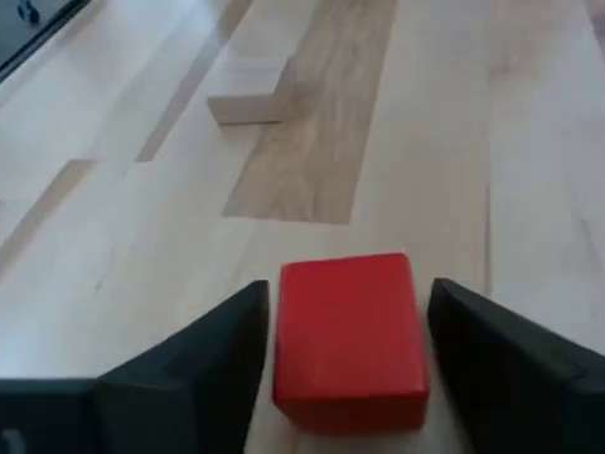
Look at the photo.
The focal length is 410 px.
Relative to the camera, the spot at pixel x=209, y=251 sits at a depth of 5 inches.
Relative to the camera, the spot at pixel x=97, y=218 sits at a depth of 6 inches.
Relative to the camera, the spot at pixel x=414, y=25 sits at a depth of 8 inches.
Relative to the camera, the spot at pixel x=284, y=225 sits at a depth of 6 inches.
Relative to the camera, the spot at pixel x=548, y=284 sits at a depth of 4 inches.
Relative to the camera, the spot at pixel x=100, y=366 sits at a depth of 5 inches.
